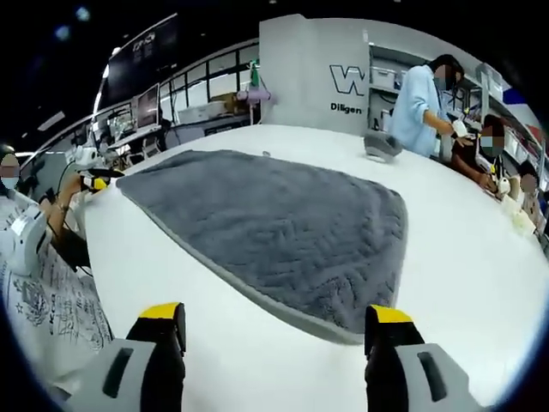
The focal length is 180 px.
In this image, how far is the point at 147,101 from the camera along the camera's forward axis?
638mm

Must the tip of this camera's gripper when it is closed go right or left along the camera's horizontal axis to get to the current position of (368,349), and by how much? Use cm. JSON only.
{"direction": "right", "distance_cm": 4.0}

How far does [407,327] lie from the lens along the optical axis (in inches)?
2.45

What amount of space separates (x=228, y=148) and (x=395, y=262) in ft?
2.045

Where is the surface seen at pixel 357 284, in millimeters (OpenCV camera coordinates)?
(77, 60, 151)

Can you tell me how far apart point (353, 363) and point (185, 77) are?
5696mm

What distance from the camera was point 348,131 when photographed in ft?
7.278

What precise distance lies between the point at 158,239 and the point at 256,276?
6.39 inches

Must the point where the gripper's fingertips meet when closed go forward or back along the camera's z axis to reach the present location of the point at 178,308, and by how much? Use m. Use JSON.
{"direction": "back", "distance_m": 0.042}

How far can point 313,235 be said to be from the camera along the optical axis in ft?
0.701

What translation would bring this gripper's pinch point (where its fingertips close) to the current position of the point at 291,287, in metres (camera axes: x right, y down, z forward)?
(0.003, 0.006, 0.030)

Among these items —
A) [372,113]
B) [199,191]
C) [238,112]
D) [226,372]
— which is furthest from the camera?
[238,112]

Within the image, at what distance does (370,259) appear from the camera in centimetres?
17.6

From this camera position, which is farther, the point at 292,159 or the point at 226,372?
the point at 292,159

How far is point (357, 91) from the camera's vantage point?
1.839 metres

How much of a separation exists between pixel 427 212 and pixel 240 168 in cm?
42.1

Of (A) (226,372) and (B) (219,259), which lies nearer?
(A) (226,372)

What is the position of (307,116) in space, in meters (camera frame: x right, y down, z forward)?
(0.465, -1.538, 2.308)

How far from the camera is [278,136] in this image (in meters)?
0.768

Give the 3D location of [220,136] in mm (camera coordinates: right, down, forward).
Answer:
(-289, -435, 832)

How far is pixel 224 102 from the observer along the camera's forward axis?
2230 millimetres

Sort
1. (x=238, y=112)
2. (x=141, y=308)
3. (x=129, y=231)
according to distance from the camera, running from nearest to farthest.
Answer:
(x=141, y=308) → (x=129, y=231) → (x=238, y=112)

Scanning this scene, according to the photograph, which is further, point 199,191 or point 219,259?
point 199,191

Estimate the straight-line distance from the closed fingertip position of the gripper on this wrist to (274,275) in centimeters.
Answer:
4.5

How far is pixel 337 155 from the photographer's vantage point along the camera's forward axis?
0.519 metres

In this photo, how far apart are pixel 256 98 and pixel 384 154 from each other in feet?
7.158

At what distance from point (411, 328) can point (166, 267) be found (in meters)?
0.234
